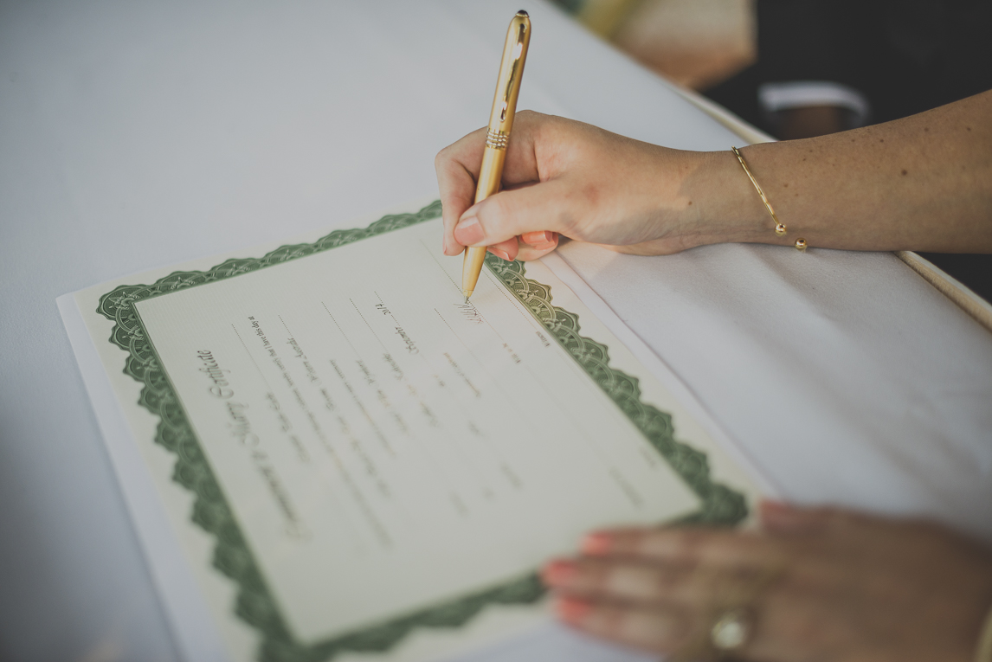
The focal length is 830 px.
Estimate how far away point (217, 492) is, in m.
0.302
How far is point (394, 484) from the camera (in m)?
0.303
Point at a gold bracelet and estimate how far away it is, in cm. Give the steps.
Location: (767, 204)
Endpoints: (731, 147), (801, 252)
Apparent size = sqrt((801 - 731)**2 + (252 - 147)**2) = 126 px
Actual size ~ 5.9 cm
Distance = focal length * actual size / apparent size = 830 * 5.9 / 126 = 38.9 cm
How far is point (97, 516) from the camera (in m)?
0.303
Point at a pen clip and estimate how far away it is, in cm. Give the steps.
Location: (513, 70)
Endpoints: (501, 121), (523, 24)
Apparent size = sqrt((523 - 501)**2 + (121 - 24)**2) = 99 px
Actual size ~ 4.2 cm
Distance = focal length * actual size / apparent size = 830 * 4.2 / 99 = 35.2 cm
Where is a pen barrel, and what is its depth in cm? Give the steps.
Location: (499, 134)
Endpoints: (466, 296), (523, 11)
Apparent size = sqrt((523 - 466)**2 + (296 - 11)**2) = 291 px
Actual size ~ 12.8 cm
Distance = focal length * actual size / apparent size = 830 * 12.8 / 291 = 36.5 cm
